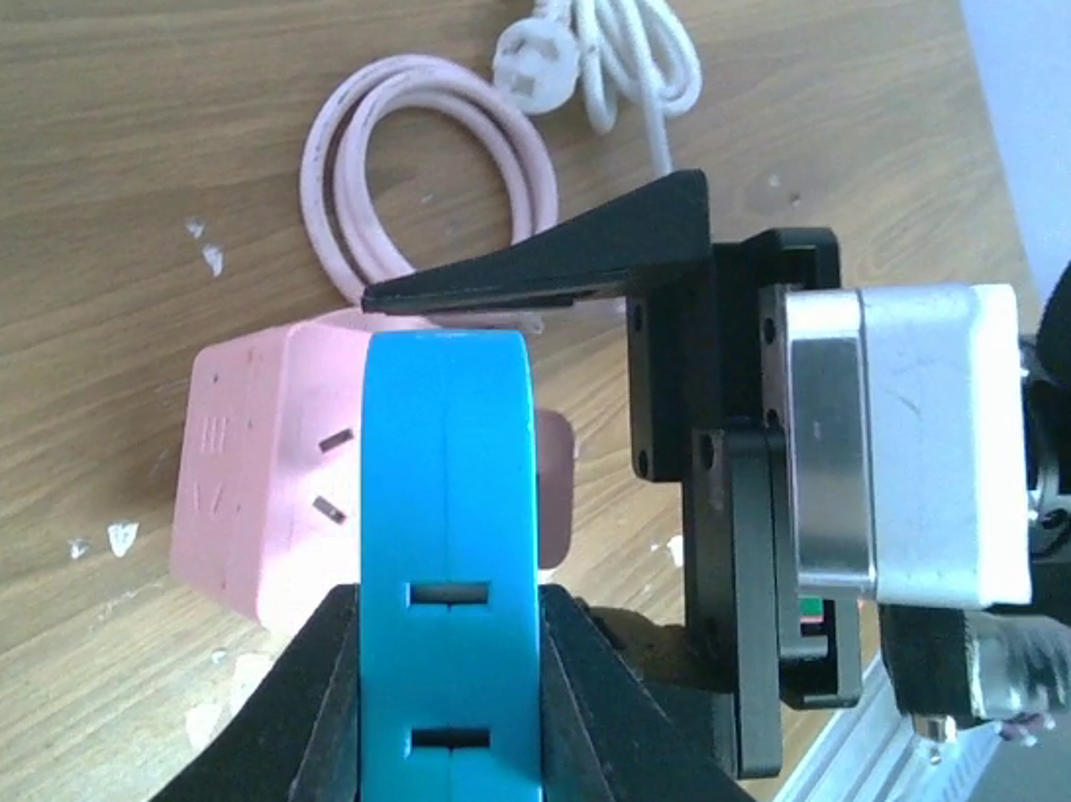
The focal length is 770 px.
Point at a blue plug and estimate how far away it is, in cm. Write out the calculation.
Location: (448, 526)
Opposite edges: (361, 574), (536, 574)
Size in pixels = 536 - 361 = 175 px
Physical size ≈ 1.6 cm
Depth = focal length × physical size / size in pixels = 770 × 1.6 / 175 = 7.0 cm
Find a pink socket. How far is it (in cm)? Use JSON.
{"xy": [261, 467], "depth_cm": 14.8}
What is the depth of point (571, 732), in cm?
6.5
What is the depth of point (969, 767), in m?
0.482
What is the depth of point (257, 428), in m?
0.152
